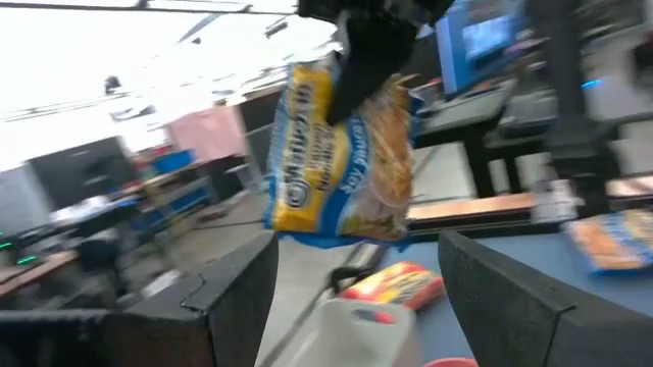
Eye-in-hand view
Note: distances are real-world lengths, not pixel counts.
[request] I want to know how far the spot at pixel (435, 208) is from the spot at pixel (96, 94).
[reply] 5.17 meters
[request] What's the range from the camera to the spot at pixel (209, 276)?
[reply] 0.07 meters
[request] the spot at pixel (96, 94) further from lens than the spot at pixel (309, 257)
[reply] yes
